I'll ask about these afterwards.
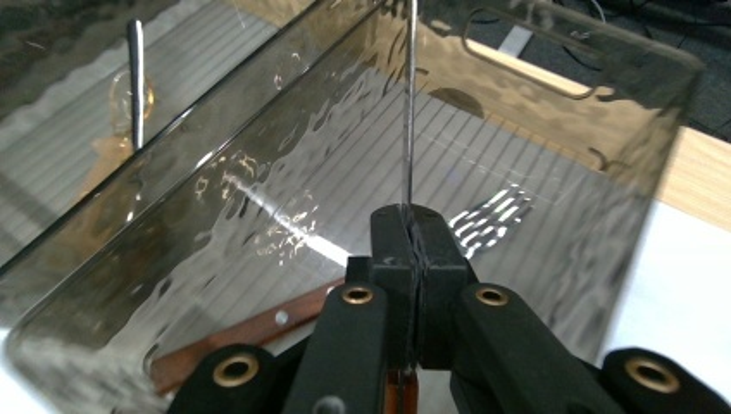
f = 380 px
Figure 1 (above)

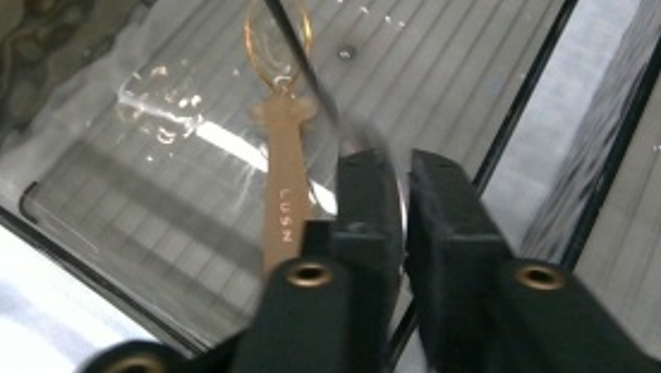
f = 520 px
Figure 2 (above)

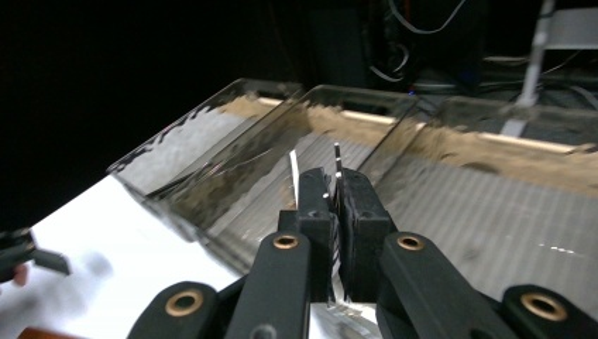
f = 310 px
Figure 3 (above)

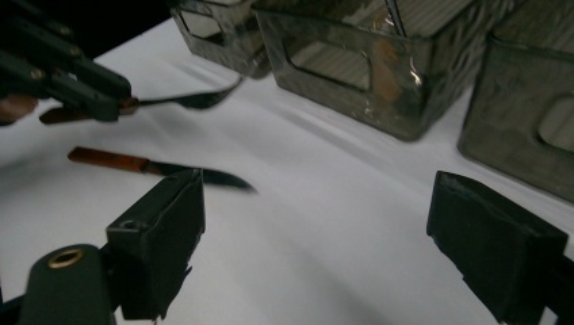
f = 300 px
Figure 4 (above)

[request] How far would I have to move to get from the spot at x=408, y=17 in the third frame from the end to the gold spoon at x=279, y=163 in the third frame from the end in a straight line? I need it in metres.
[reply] 0.097 m.
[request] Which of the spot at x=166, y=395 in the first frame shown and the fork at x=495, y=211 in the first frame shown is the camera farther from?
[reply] The fork at x=495, y=211 in the first frame shown.
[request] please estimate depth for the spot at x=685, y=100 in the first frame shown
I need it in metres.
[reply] 0.168 m.
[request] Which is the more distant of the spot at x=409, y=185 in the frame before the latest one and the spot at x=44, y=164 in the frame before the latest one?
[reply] The spot at x=44, y=164 in the frame before the latest one.
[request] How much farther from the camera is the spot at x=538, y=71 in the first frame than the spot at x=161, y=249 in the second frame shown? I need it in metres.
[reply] 0.035 m.
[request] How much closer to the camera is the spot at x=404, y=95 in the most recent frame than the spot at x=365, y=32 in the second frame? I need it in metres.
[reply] 0.049 m.
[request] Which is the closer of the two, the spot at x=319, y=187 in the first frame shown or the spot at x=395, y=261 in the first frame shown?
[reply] The spot at x=395, y=261 in the first frame shown.
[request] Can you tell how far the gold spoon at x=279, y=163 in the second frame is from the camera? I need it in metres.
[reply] 0.190 m.
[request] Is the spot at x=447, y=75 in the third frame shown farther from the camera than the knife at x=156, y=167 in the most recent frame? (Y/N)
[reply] Y.
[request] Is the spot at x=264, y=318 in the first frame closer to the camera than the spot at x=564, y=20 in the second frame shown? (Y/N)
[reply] Y.
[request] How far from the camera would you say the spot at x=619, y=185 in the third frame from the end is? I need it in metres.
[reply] 0.195 m.
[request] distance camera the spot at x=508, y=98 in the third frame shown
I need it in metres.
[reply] 1.452 m.
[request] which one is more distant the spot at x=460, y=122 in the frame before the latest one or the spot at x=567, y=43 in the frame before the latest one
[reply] The spot at x=567, y=43 in the frame before the latest one.
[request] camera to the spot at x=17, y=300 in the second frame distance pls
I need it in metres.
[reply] 0.190 m.
